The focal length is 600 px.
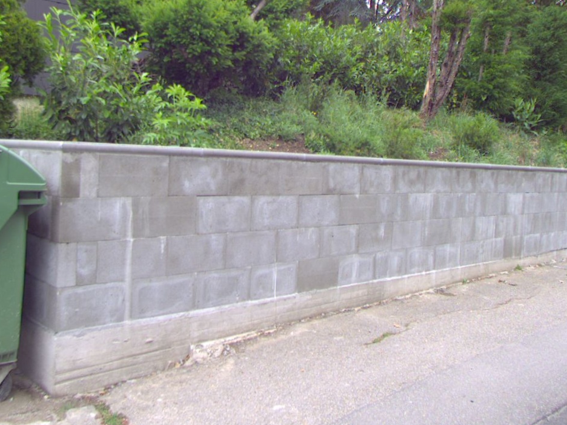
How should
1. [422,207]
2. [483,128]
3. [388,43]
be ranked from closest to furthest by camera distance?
[422,207], [483,128], [388,43]

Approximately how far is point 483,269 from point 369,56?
5384 millimetres

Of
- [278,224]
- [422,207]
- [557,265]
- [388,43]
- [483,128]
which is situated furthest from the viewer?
[388,43]

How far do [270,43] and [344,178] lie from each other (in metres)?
3.11

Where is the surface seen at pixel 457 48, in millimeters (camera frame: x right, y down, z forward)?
(2998, -2759, 10516)

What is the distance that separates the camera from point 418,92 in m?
11.8

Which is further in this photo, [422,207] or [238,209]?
[422,207]

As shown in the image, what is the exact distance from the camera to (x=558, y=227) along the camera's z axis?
8.22 meters

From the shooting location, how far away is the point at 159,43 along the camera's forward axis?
6394mm

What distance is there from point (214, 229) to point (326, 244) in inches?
47.2

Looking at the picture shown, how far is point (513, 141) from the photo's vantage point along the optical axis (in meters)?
11.1

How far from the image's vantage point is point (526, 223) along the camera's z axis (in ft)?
24.7

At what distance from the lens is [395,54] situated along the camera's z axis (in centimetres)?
1198

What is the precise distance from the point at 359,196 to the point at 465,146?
455 cm

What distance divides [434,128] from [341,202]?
5.88 metres

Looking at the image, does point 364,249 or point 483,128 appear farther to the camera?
point 483,128

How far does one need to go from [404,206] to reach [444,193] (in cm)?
70

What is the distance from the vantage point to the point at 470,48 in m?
12.5

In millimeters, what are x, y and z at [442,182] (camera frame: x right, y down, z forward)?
(1582, -294, 6140)

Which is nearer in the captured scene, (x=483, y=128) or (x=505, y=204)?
(x=505, y=204)

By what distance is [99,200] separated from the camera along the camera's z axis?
351cm

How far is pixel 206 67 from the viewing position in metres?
6.44

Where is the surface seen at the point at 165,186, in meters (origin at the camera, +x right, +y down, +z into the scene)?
(-0.76, -0.16, 3.83)
